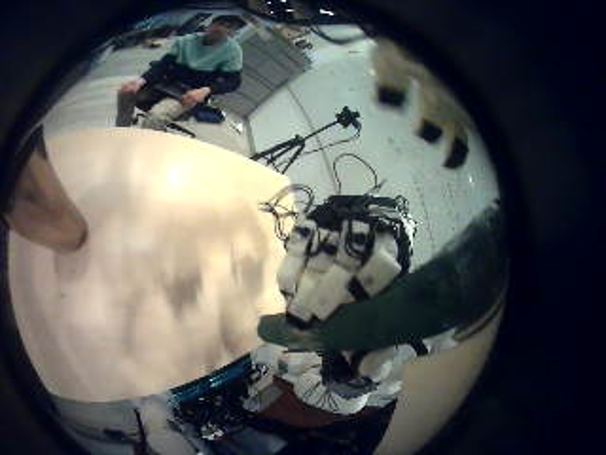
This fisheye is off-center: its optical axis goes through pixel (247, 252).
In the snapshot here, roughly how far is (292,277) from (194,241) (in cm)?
31.5

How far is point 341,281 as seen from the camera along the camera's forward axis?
0.267 ft

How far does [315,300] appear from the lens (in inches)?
3.66

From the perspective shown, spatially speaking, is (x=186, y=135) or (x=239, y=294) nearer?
(x=239, y=294)

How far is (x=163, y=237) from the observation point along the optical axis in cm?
31.9

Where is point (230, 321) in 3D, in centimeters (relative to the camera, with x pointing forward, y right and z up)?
(41.1, -6.3, -21.5)

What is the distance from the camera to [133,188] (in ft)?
0.89

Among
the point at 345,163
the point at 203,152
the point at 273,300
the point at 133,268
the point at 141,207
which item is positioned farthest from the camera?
the point at 345,163

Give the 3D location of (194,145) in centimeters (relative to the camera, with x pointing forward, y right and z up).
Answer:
(39.3, -19.3, 37.0)

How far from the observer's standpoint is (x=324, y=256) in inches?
4.12

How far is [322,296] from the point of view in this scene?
0.09 m

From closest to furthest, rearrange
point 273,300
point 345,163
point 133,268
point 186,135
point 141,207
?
point 133,268 → point 141,207 → point 273,300 → point 345,163 → point 186,135

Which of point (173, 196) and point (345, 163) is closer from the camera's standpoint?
point (173, 196)

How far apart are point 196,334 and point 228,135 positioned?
202.1 centimetres

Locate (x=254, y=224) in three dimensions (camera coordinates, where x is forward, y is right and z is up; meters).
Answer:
(0.536, 0.017, 0.107)

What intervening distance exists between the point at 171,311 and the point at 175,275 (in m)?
0.09

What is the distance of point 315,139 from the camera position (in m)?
1.04

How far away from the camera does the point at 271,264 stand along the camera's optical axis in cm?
57.2

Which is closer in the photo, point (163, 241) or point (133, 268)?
point (133, 268)

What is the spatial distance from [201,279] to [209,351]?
0.21m

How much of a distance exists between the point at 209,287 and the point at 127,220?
272 mm

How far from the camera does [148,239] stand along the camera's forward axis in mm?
294

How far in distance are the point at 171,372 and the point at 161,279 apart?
0.25 metres
